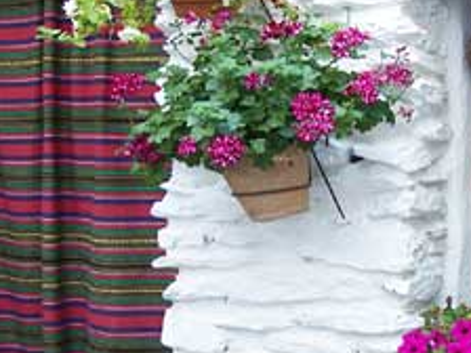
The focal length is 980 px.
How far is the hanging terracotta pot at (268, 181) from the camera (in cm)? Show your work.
Edge pixels: (228, 187), (312, 162)
True size ≈ 22.2 cm
Size in pixels = sqrt((312 - 228)^2 + (187 - 162)^2) = 88 px
Distance = focal length * true size / size in pixels = 980 * 22.2 / 88 = 247.2 cm
